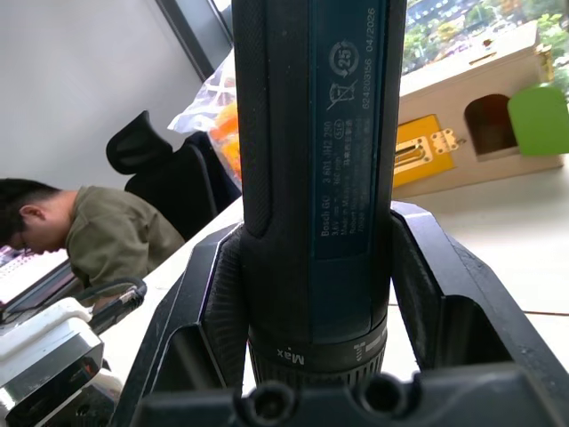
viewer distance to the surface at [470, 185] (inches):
15
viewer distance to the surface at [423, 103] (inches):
14
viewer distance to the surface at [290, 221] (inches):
3
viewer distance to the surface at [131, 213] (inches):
37
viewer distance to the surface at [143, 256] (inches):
35
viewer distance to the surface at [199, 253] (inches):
3
